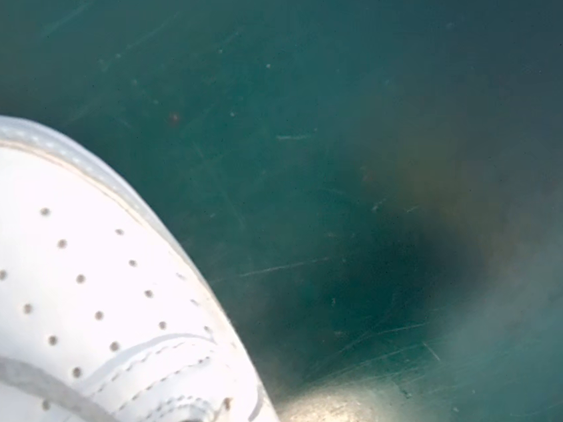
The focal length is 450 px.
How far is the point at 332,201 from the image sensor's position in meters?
0.188

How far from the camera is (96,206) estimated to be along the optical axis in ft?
0.363

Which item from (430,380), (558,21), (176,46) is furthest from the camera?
(558,21)

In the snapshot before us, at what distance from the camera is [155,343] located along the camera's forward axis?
10.0cm

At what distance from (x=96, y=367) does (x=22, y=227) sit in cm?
3.7

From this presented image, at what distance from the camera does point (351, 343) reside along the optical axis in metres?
0.190

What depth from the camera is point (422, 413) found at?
0.671 ft

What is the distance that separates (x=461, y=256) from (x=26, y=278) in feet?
0.596

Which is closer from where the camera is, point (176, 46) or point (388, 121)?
point (176, 46)

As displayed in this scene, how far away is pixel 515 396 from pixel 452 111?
0.130m

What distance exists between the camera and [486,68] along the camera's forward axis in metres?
0.222

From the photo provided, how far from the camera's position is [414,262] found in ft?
0.671

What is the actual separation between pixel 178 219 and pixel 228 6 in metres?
0.072

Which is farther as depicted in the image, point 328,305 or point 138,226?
point 328,305

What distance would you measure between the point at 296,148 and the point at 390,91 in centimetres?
4.6

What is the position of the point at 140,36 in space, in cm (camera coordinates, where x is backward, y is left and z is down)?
(-15.9, 4.9, -5.4)

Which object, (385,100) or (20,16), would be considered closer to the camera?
(20,16)

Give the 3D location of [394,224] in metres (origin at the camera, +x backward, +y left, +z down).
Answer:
(-0.201, -0.045, 0.007)

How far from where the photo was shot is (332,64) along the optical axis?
7.49 inches

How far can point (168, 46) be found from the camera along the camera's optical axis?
0.535 ft

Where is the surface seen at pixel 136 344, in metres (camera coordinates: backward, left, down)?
(-0.098, 0.034, 0.029)

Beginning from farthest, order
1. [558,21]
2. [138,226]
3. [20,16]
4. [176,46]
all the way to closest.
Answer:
[558,21]
[176,46]
[20,16]
[138,226]

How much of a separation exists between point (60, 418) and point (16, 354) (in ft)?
0.058
